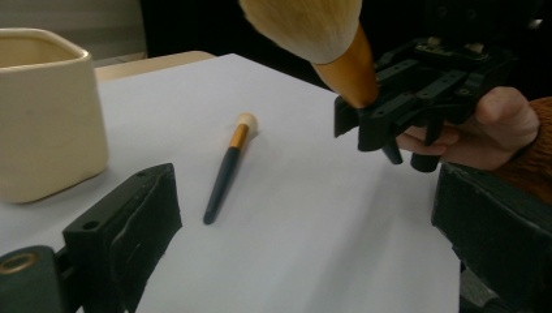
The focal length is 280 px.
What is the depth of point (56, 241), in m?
0.20
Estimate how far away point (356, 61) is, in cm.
12.4
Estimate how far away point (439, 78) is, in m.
0.20
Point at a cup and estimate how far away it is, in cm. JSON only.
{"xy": [52, 129], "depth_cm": 20.3}
